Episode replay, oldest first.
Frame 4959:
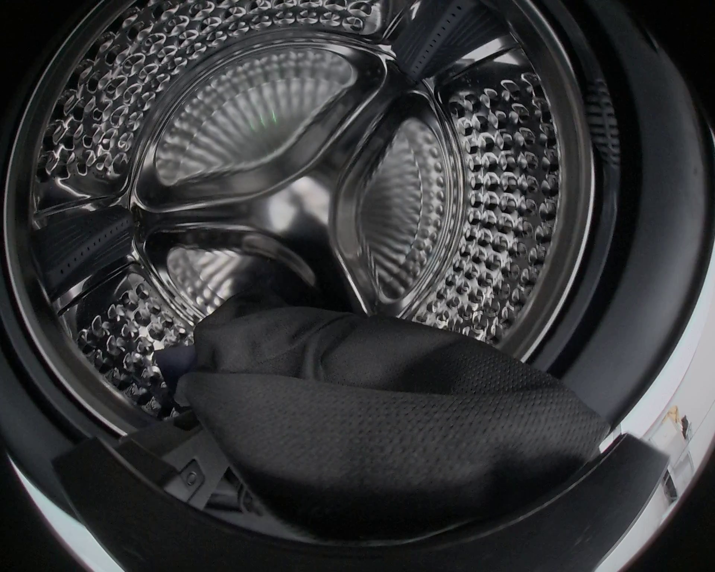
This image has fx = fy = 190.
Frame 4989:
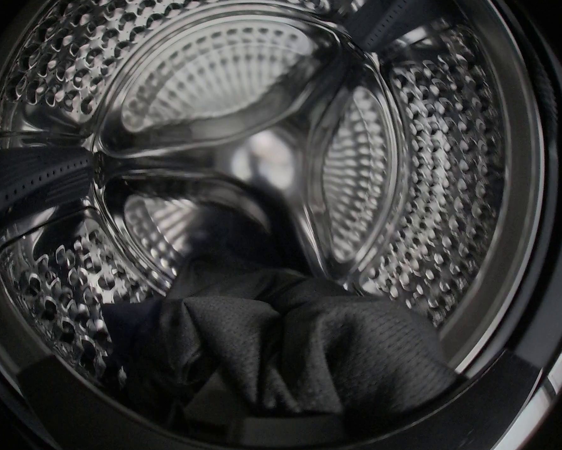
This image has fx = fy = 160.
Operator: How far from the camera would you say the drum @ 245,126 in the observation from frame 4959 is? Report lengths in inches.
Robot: Roughly 6.0 inches.
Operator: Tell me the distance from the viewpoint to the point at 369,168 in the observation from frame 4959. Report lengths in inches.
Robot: Estimated at 8.4 inches.
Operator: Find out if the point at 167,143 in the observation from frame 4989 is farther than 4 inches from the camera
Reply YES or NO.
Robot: YES.
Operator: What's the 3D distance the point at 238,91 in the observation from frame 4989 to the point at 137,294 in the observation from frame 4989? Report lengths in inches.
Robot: I get 11.8 inches.
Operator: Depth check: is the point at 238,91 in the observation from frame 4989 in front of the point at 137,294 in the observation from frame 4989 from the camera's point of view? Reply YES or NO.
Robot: YES.
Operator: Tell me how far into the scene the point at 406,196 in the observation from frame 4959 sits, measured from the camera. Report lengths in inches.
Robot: It's 10.2 inches away.
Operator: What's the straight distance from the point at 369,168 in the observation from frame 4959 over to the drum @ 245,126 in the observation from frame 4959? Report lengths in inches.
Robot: About 6.0 inches, straight-line.
